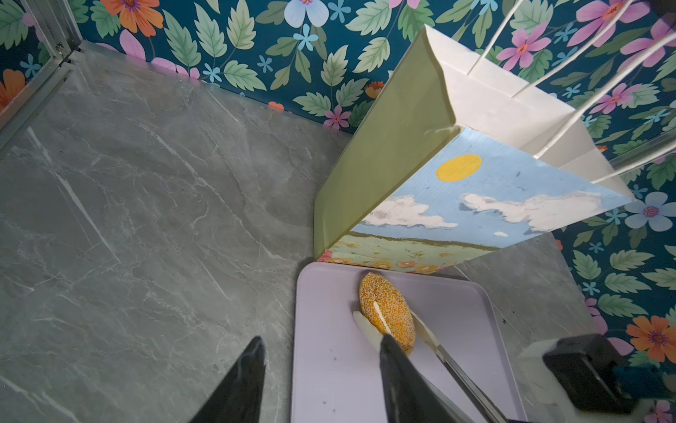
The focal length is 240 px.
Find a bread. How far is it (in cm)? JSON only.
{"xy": [376, 289], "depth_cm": 33.2}
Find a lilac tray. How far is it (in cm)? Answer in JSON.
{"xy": [336, 392], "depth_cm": 29.4}
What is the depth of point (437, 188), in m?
0.19
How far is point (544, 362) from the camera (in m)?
0.15
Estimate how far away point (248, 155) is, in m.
0.40
